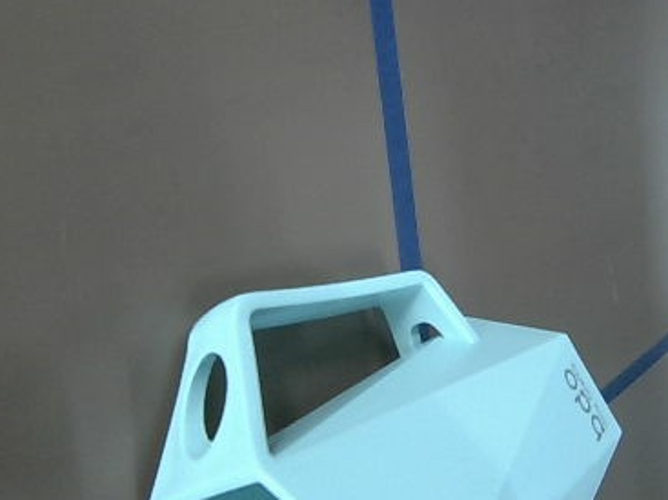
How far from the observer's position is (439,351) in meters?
0.222

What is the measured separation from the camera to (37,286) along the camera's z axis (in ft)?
0.573

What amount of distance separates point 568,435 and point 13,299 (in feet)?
0.432

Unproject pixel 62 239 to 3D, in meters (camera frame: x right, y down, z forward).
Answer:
(-0.054, -0.002, 0.178)

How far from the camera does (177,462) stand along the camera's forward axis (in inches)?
7.39

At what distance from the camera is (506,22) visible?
11.55 inches

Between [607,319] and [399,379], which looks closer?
[399,379]

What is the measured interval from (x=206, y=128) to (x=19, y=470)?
84 mm

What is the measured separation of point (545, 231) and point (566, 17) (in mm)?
85

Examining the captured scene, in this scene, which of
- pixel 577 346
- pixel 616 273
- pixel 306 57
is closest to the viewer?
pixel 306 57

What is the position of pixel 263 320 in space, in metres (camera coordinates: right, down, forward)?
(-0.017, 0.017, 0.208)

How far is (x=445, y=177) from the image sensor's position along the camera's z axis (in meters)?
0.271

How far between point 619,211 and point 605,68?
2.54 inches

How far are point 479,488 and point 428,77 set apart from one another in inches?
5.35

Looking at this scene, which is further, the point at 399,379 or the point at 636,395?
the point at 636,395

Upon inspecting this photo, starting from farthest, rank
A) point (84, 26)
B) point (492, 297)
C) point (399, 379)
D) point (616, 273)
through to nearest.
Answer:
1. point (616, 273)
2. point (492, 297)
3. point (399, 379)
4. point (84, 26)

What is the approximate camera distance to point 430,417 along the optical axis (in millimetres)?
185

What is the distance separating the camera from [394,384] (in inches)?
7.83

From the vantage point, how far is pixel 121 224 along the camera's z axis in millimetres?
187

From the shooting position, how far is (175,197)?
7.76 inches

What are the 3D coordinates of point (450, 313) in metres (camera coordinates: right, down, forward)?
(0.032, 0.018, 0.231)

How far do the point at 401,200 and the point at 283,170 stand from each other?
4.9 centimetres

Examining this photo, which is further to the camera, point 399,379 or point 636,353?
point 636,353
